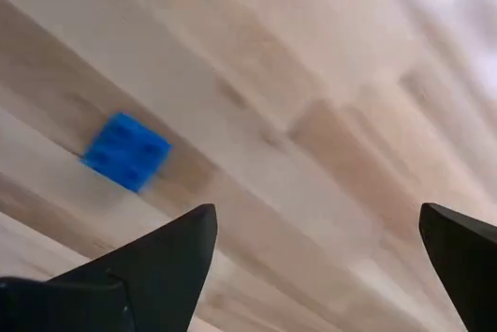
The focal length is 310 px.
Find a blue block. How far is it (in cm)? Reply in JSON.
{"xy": [128, 150], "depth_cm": 15.7}
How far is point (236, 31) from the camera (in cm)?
18.6
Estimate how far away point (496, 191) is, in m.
0.29
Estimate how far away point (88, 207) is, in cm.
17.0
